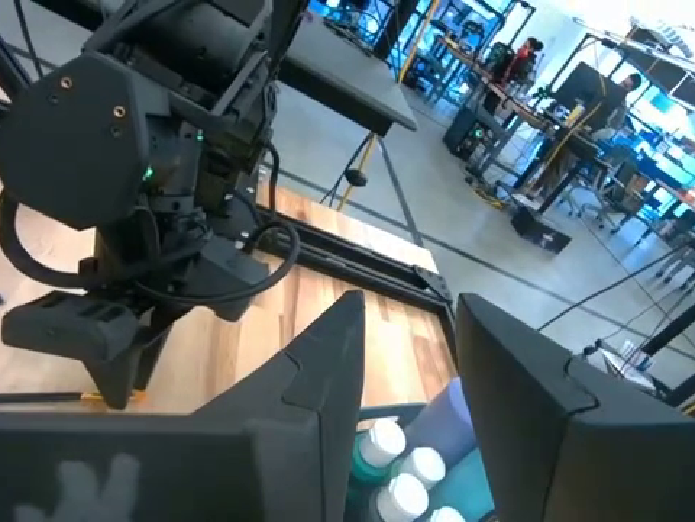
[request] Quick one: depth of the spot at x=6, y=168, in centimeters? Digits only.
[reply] 21.2
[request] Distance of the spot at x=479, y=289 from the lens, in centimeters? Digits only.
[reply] 295.3
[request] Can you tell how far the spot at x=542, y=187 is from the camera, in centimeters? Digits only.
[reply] 448.5
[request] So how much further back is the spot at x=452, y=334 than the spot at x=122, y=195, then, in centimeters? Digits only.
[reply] 44.0
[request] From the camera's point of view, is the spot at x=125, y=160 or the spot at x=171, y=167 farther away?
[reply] spot at x=171, y=167
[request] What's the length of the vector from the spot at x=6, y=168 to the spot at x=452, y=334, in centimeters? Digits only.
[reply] 55.2
